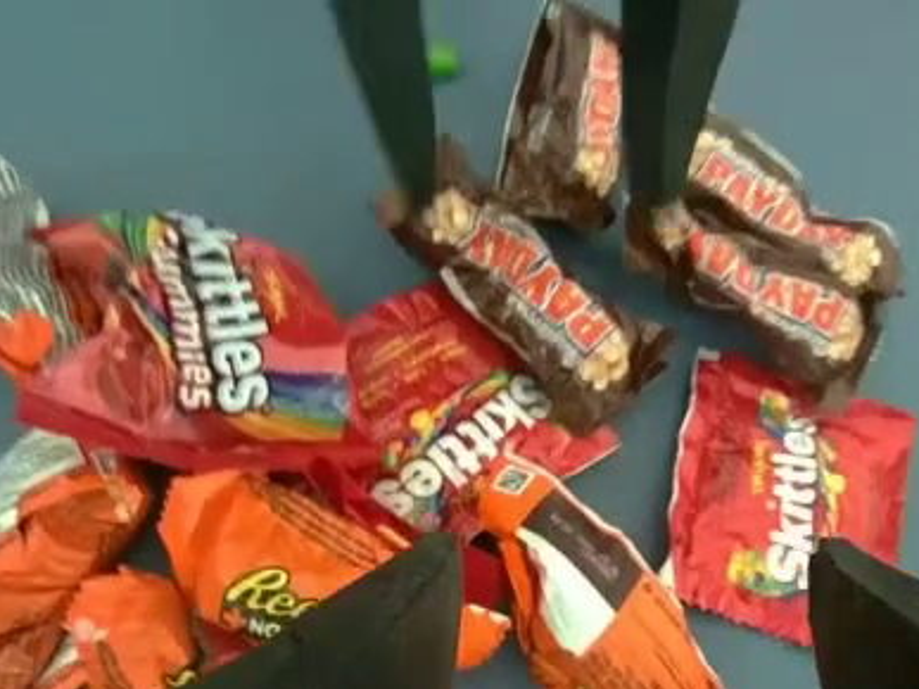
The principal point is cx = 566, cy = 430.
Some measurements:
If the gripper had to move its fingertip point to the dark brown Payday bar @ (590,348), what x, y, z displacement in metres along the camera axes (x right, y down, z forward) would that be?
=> [-0.005, -0.041, 0.097]
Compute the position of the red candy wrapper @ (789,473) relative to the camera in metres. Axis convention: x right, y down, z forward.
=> [0.064, 0.012, 0.223]
